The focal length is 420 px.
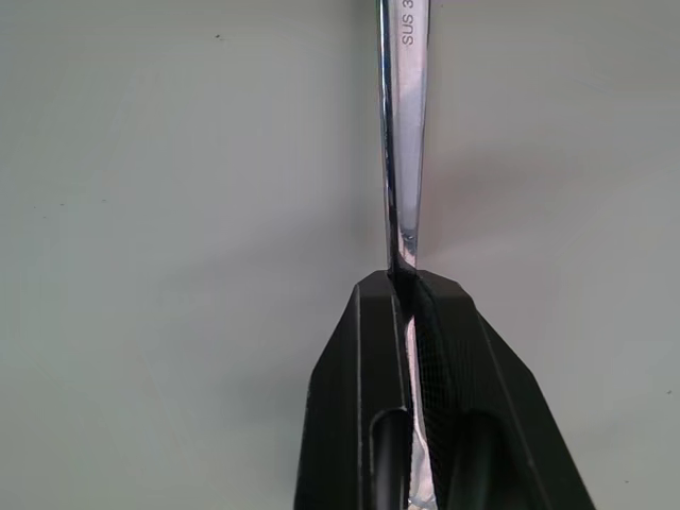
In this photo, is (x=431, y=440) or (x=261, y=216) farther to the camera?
(x=261, y=216)

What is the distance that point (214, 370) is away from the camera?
0.112m

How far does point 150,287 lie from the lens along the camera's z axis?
104mm

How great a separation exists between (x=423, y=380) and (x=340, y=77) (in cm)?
6.6

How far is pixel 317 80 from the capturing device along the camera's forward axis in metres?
0.091

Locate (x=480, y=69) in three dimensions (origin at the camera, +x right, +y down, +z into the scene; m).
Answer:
(0.032, -0.041, 0.093)

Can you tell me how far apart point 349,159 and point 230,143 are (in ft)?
0.090

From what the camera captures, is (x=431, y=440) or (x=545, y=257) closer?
(x=431, y=440)

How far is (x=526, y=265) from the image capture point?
111 mm

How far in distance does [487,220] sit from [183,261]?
76mm

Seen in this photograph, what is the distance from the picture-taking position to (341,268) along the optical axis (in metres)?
0.107

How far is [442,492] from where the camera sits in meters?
0.069

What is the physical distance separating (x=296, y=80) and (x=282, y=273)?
0.046 meters

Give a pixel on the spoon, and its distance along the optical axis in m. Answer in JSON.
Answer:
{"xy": [402, 128], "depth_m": 0.086}

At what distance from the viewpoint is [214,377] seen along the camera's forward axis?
0.370 ft

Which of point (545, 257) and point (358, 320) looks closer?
point (358, 320)

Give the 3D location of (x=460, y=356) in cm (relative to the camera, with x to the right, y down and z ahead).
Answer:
(2.0, 1.6, 6.6)

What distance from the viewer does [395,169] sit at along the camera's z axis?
8.9 centimetres
